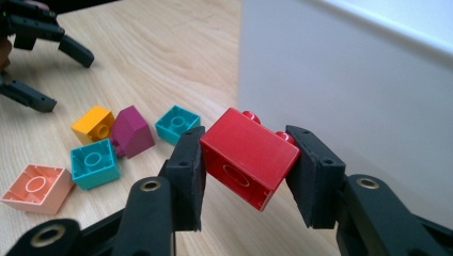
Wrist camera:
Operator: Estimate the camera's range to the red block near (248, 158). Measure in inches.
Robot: Approximately 3.3 in.
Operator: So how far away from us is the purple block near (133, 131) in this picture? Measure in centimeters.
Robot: Approximately 20.1 cm.
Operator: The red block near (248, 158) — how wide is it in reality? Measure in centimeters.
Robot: Approximately 3.2 cm.
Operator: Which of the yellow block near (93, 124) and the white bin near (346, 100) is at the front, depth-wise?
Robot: The white bin.
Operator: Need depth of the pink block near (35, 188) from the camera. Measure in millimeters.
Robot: Approximately 181 mm.
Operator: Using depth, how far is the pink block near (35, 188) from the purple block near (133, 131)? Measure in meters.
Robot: Approximately 0.084 m.
